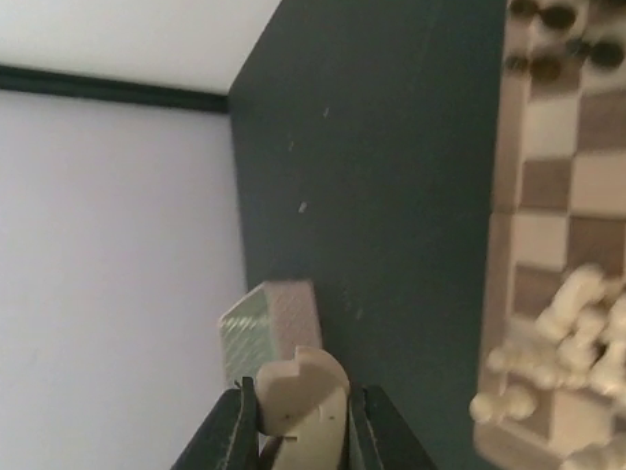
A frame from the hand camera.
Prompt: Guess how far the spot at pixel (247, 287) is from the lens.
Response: 74.8 cm

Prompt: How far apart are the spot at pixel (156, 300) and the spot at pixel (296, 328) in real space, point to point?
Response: 29.7 cm

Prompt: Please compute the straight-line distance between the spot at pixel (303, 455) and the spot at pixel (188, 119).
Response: 83.9 cm

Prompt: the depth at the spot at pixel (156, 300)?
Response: 75.5 cm

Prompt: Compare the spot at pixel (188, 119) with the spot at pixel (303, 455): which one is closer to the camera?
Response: the spot at pixel (303, 455)

